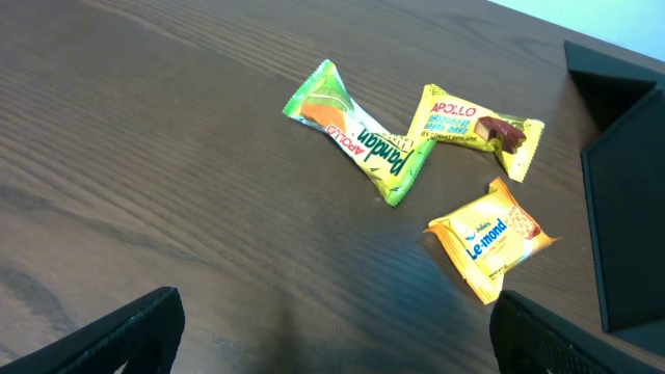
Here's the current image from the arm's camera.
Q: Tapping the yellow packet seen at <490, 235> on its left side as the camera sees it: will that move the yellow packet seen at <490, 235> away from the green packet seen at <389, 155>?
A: yes
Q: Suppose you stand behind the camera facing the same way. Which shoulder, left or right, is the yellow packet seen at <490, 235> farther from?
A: left
